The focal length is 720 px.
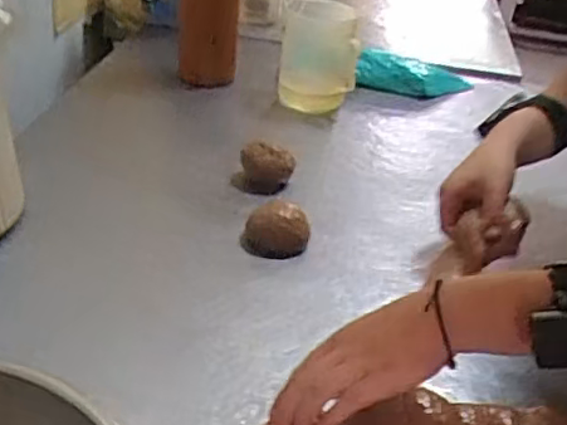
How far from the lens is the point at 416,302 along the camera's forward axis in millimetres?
534

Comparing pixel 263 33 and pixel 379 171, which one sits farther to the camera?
pixel 263 33

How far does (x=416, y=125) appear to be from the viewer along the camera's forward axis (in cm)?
107.4

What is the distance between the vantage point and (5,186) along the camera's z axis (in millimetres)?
741

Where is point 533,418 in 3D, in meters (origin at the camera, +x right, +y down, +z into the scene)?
(0.201, 0.165, 0.579)

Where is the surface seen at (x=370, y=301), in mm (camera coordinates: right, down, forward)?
(87, 89, 725)

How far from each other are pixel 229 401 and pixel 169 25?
2.910 feet

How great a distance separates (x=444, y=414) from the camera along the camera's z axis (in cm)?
56.4

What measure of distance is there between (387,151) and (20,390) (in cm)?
62.6

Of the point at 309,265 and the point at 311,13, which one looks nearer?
the point at 309,265

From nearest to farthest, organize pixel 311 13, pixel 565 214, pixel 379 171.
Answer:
1. pixel 565 214
2. pixel 379 171
3. pixel 311 13

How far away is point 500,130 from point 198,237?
34.3 centimetres

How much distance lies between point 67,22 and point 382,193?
0.643m

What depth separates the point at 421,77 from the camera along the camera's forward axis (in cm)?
116.2

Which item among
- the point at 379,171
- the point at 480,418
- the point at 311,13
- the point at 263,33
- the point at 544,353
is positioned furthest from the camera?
the point at 263,33

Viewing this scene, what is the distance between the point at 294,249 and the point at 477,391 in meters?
0.240

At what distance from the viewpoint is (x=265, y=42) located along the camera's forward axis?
1.290 meters

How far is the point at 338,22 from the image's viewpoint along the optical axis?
3.470ft

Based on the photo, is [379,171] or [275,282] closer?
[275,282]

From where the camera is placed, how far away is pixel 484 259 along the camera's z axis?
722 mm

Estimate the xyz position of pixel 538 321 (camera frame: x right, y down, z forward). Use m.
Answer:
(0.166, 0.071, 0.470)

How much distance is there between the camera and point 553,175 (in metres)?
0.903

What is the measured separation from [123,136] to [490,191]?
1.532 feet
